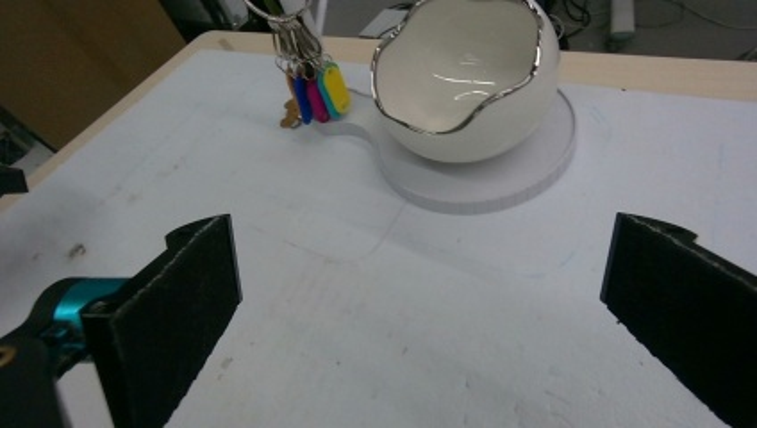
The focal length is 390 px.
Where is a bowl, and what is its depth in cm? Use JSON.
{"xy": [466, 61], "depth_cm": 32.2}
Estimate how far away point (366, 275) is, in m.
0.286
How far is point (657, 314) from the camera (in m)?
0.077
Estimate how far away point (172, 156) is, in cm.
44.7
